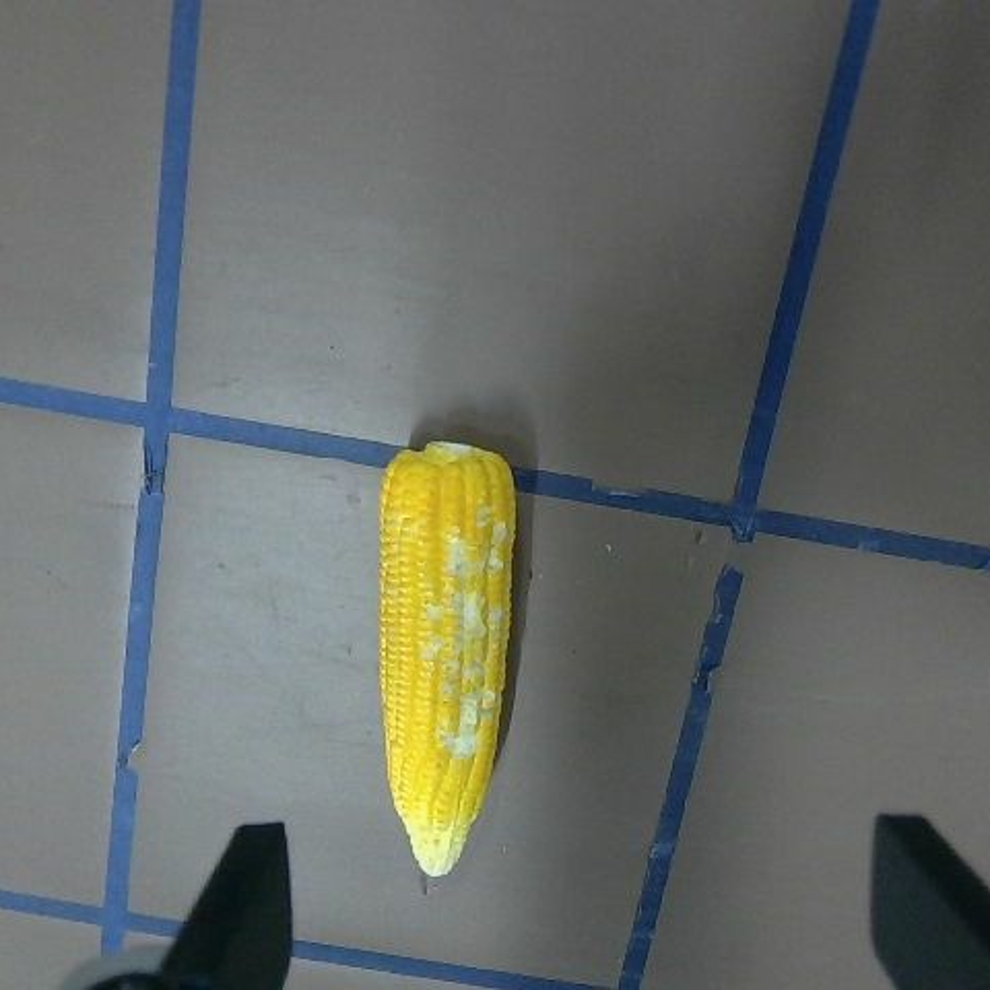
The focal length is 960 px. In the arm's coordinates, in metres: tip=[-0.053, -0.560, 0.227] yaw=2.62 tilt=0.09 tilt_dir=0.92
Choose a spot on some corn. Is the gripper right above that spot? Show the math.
Corn: at (448, 496)
Going straight down, the gripper lands at: (539, 521)
Gap right in the image ≈ -0.033 m
Gap up in the image ≈ 0.021 m
Image right, in the arm's axes = (cos(yaw), sin(yaw)) = (cos(2.62), sin(2.62)) = (-0.867, 0.498)
Image up, in the arm's axes = (-sin(yaw), cos(yaw)) = (-0.498, -0.867)
Move = gap right × image right + gap up × image up = -0.033 × (-0.867, 0.498) + 0.021 × (-0.498, -0.867) = (0.018, -0.035) m
New position = tip + move = (-0.053, -0.560) + (0.018, -0.035) = (-0.035, -0.595) m
Length of the move = √(0.018² + (-0.035)²) = 0.039 m
Lined up (within 0.02 m)? 0.039 ≥ 0.02, so no
